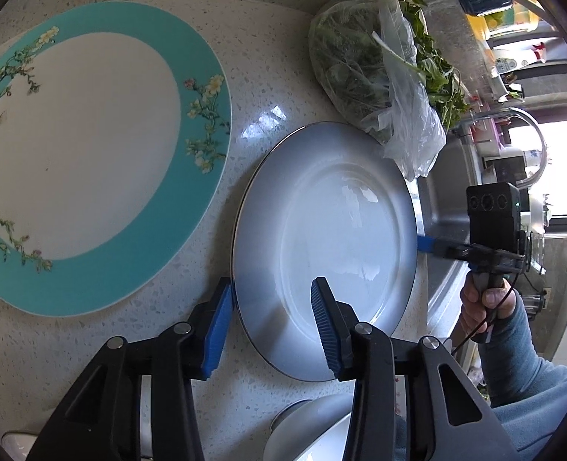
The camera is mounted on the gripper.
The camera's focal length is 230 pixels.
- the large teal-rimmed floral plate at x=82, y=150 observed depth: 0.08 m.
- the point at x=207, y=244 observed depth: 0.13 m.
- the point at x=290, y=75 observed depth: 0.16 m.
